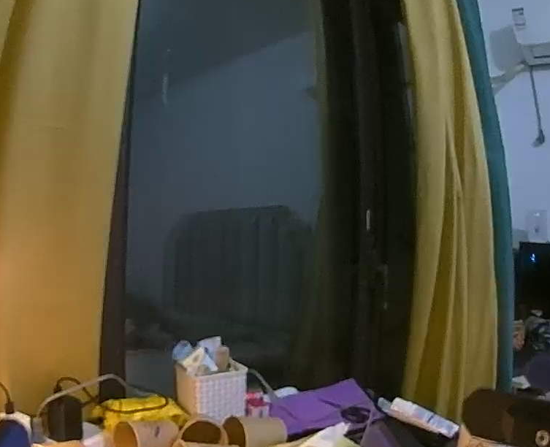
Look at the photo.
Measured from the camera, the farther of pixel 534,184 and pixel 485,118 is pixel 534,184.
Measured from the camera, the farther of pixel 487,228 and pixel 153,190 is pixel 487,228.
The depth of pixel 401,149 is 4.6 ft.
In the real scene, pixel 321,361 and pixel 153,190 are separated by 2.5 ft, point to point.
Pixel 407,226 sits 4.3 ft from the camera.
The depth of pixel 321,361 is 4.3 ft.
